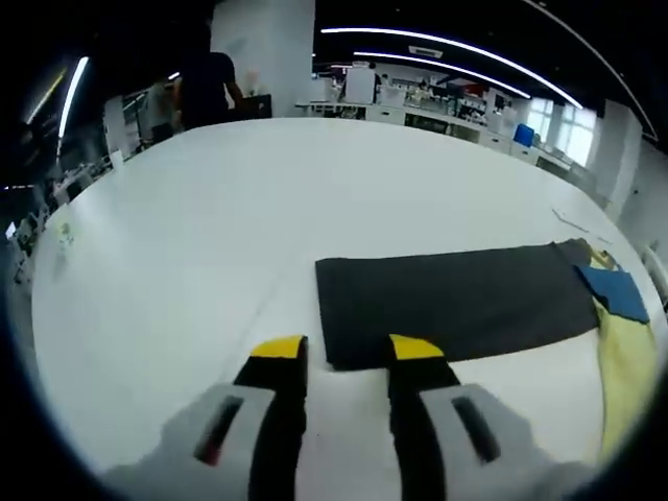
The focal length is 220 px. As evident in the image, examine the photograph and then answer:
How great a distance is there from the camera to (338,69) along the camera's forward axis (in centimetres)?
383.2

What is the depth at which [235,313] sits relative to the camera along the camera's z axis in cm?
13.6

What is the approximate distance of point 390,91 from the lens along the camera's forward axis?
1.80 m

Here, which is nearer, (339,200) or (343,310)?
(343,310)

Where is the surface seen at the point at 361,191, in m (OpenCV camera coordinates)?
(0.024, -0.072, 0.286)

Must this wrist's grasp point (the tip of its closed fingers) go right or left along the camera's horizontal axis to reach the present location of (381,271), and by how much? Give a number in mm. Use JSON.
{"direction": "right", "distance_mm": 33}

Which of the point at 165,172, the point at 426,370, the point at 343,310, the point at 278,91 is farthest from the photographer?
the point at 278,91

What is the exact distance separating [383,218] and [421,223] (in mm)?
43

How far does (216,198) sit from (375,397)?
11.64 inches

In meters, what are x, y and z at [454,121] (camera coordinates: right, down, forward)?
(1.194, -1.339, 1.876)

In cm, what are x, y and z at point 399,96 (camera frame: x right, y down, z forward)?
(56.7, -152.8, 182.4)

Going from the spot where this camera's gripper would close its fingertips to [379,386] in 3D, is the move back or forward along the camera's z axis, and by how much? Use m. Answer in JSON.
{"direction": "back", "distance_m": 0.020}

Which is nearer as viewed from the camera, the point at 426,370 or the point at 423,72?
the point at 426,370

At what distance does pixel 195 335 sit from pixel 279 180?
0.25m

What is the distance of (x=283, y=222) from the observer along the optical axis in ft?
0.73

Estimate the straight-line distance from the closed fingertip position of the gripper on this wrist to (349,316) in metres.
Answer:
0.02

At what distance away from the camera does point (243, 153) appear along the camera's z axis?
0.43 metres

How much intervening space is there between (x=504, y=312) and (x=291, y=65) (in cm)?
305.1

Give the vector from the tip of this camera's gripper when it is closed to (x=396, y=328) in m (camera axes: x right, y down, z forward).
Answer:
(0.037, 0.004, 0.010)

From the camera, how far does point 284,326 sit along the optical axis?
0.13 metres

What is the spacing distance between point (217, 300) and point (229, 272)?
0.03 meters

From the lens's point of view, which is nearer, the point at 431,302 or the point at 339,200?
the point at 431,302

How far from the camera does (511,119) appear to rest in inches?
62.59

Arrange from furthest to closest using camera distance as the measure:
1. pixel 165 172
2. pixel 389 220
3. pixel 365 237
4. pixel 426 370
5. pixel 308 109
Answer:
pixel 308 109
pixel 165 172
pixel 389 220
pixel 365 237
pixel 426 370

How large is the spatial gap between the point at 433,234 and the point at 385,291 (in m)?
0.10

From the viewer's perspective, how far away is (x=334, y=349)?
122mm

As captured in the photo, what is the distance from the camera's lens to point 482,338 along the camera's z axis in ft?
0.40
